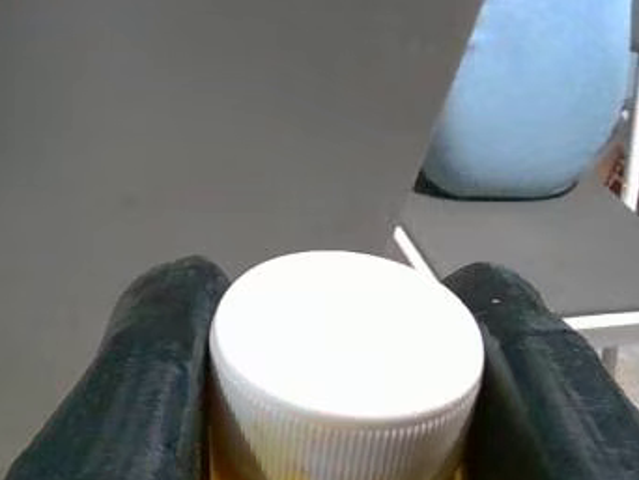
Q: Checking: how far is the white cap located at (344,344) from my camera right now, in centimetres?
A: 7.5
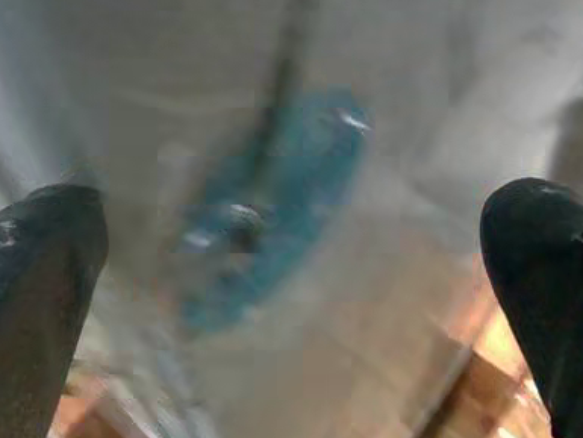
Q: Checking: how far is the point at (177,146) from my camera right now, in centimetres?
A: 9.9
